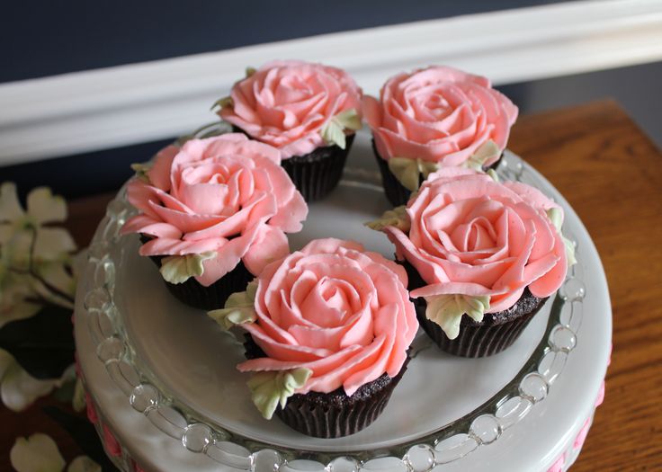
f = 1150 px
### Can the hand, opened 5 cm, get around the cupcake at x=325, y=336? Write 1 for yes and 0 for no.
0

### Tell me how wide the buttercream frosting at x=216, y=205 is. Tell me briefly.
Around 8.3 cm, I'd say.

